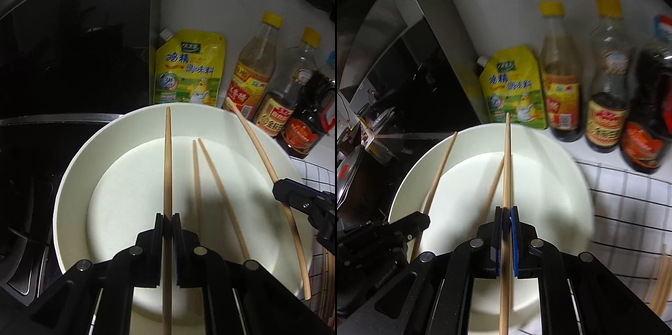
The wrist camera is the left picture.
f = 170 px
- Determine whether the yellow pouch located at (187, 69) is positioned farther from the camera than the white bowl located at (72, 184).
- yes
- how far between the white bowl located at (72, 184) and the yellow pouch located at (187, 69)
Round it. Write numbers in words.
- eleven inches
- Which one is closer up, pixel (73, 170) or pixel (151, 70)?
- pixel (73, 170)
